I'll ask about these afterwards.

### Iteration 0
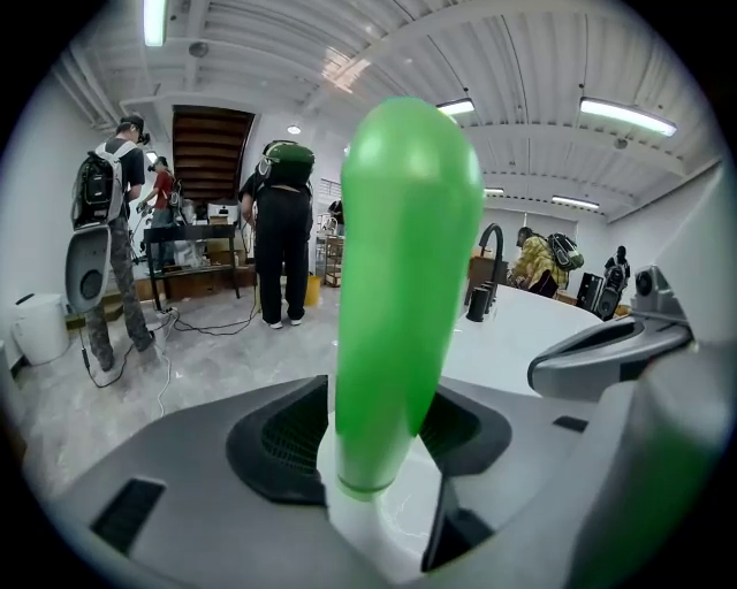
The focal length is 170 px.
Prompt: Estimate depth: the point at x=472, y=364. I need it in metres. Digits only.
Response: 0.270

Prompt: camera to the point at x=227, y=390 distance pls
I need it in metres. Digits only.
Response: 0.667

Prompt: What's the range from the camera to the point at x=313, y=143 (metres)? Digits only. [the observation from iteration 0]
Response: 2.214


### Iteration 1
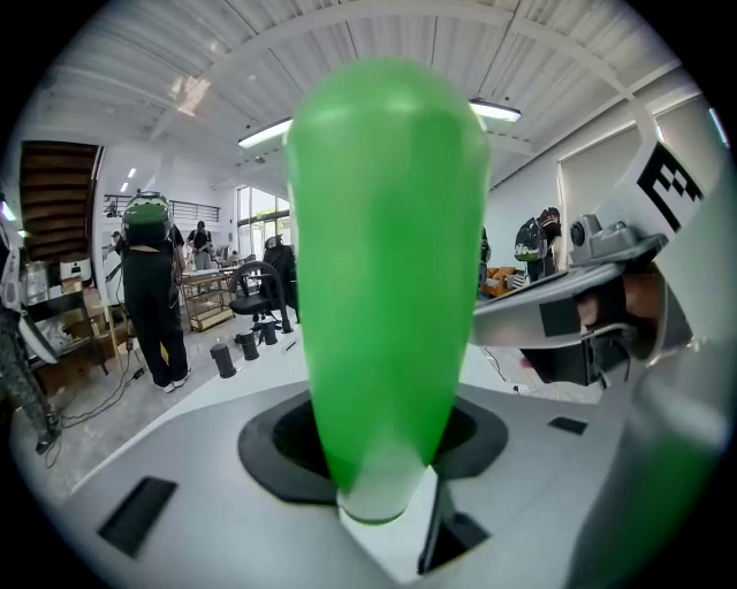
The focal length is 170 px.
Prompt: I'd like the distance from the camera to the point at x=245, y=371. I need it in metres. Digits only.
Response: 0.394

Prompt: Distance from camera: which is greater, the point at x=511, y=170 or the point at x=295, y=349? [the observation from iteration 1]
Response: point at x=511, y=170

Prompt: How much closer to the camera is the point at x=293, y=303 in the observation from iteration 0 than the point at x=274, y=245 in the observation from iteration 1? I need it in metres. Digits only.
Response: 0.454

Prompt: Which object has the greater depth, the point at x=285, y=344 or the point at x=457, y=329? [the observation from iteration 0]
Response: point at x=285, y=344

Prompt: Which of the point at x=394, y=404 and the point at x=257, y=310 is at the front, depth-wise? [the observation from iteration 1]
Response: point at x=394, y=404

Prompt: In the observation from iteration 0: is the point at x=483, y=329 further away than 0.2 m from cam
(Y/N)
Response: Y

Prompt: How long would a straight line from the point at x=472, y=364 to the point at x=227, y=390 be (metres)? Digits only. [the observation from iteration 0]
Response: 1.058

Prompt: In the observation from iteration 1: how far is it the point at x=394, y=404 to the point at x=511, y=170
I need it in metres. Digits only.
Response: 4.534

